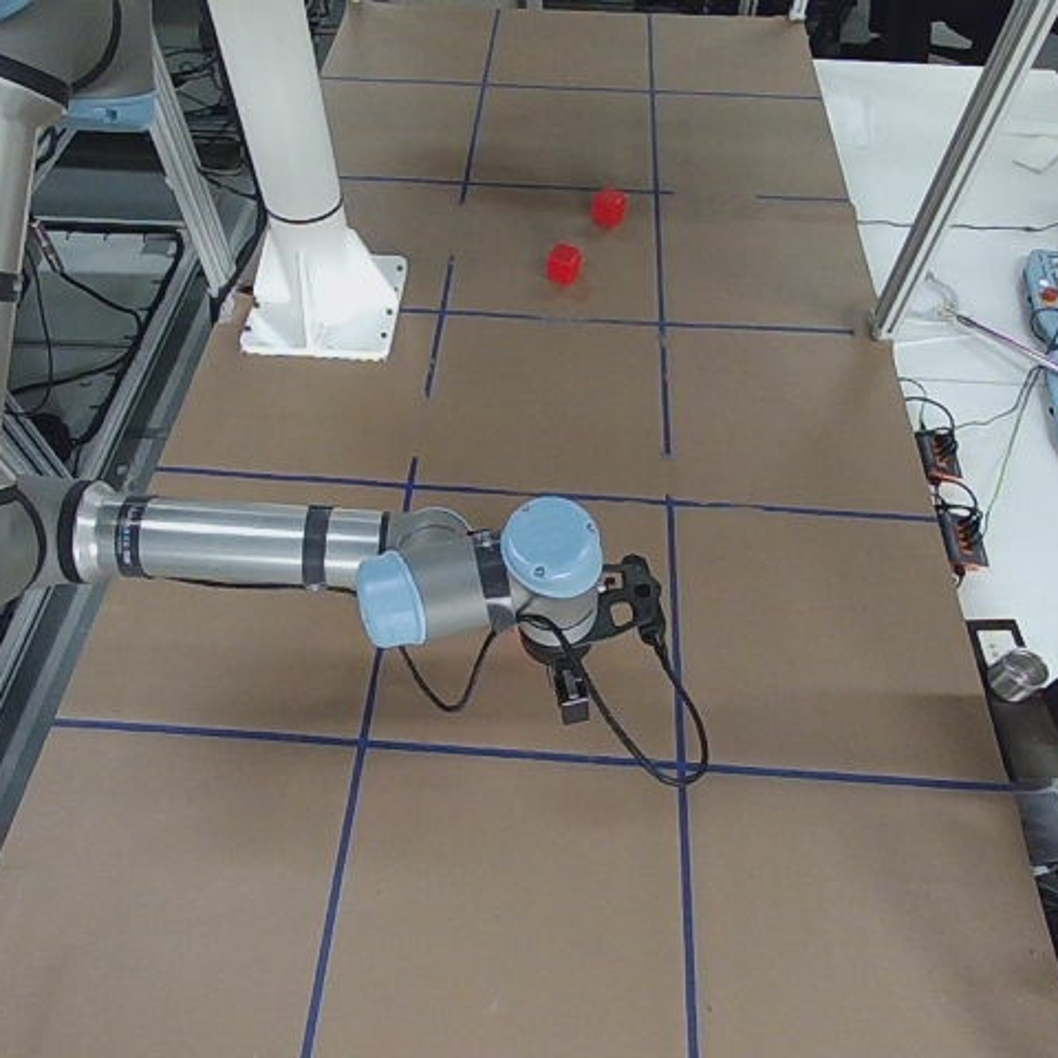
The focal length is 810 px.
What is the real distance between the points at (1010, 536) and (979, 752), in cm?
46.6
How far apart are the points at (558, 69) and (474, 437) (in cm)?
120.1
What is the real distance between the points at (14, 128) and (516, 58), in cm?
176.5
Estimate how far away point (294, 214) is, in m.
1.261
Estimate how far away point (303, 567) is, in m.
0.743
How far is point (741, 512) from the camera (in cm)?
122.9
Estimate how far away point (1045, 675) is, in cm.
107.5
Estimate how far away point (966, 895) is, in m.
0.922
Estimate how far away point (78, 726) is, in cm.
103.6
